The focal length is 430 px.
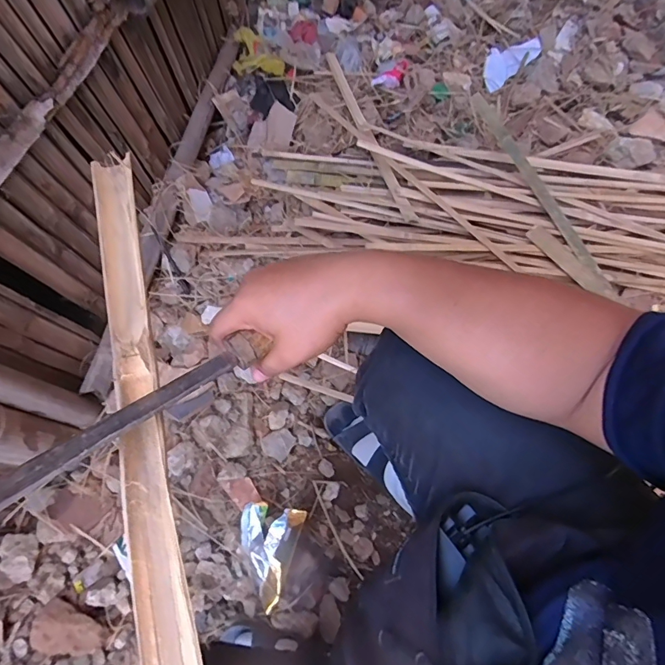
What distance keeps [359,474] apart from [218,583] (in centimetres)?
28.2

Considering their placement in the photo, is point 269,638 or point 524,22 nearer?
point 269,638

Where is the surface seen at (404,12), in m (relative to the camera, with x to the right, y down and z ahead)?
(0.186, -0.824, 1.110)

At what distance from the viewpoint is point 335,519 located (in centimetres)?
72.3

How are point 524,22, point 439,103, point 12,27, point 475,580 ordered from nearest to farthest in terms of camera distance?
point 475,580, point 12,27, point 439,103, point 524,22

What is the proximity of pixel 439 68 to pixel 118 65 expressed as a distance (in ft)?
2.280

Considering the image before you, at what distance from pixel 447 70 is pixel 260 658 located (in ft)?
3.758

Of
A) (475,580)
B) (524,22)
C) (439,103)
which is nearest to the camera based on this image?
(475,580)

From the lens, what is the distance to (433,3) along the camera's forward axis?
1110 mm

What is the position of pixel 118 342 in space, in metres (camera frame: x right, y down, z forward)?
(-0.175, 0.008, 0.353)

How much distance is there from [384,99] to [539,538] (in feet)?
3.202

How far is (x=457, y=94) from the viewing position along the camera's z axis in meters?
0.987

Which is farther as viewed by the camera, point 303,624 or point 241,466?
point 241,466

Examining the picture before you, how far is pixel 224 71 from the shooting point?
1.074 meters

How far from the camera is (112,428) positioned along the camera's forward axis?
0.307 metres

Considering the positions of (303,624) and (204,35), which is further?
(204,35)

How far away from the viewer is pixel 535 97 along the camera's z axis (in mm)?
981

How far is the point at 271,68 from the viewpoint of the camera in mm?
1061

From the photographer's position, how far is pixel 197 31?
100.1 cm

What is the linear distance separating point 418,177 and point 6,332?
2.421ft

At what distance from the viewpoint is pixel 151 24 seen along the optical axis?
0.841 m

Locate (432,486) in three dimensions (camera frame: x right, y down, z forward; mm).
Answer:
(92, 141, 397)

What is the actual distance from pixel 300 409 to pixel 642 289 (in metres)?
0.677
